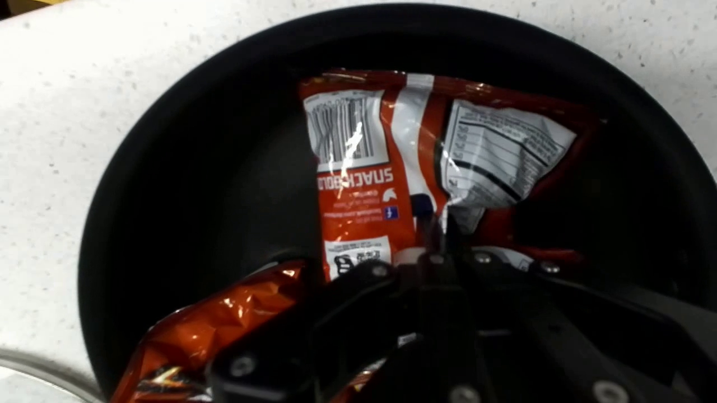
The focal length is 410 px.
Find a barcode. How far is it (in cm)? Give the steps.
Pixel: (339, 127)
Edges: (336, 100), (344, 159)
Size in pixels = √((344 - 336)² + (159 - 100)²) = 60 px
Real size ≈ 2.4 cm
Distance from the camera = focal length × real size / size in pixels = 410 × 2.4 / 60 = 16.4 cm
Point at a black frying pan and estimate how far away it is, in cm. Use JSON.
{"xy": [203, 211], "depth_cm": 22.3}
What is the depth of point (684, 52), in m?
0.19
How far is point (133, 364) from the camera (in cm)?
18.4
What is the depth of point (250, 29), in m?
0.20
